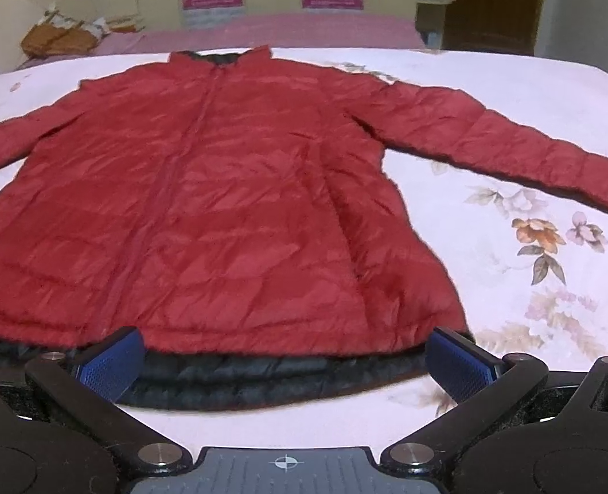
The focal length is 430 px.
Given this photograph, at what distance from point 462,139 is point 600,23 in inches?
109.00

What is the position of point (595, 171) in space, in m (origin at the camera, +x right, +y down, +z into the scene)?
(0.378, -0.092, 0.455)

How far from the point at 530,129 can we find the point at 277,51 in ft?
1.69

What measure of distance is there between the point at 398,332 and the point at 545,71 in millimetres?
813

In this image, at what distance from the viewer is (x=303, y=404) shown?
263mm

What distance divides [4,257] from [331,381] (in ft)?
1.03

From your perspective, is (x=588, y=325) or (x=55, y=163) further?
(x=55, y=163)

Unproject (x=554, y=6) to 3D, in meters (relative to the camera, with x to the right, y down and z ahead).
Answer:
(2.028, -1.876, 2.583)

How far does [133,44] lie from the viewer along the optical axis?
192.7 cm

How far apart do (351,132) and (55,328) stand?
406 millimetres

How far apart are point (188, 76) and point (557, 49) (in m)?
3.26

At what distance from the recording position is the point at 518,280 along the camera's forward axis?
0.34m

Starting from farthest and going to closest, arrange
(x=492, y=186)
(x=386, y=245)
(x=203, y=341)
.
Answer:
(x=492, y=186), (x=386, y=245), (x=203, y=341)

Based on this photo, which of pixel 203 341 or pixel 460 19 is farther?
pixel 460 19

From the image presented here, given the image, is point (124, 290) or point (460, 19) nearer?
point (124, 290)

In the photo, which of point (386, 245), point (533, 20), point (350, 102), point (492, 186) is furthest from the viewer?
point (533, 20)

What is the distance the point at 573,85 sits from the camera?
0.73 meters

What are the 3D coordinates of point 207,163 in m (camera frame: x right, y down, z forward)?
(-0.103, -0.089, 0.445)

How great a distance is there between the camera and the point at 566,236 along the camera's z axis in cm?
38.8

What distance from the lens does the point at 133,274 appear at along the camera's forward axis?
0.32 metres

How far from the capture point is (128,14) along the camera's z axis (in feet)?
7.83

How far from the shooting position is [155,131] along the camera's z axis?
51.9 cm

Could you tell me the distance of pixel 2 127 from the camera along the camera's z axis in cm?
53.9
